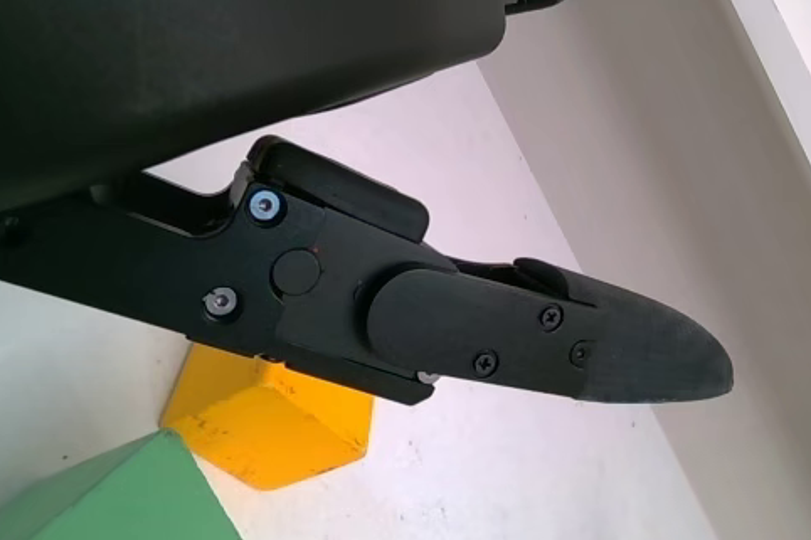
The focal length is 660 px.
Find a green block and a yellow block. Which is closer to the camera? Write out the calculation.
Green block: pixel (98, 535), depth ≈ 12.3 cm
Yellow block: pixel (266, 421), depth ≈ 19.5 cm
Comparison: 12.3 < 19.5
Closer: green block
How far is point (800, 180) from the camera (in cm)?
55.1
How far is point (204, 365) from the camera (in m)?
0.208
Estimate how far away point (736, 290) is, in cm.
60.5
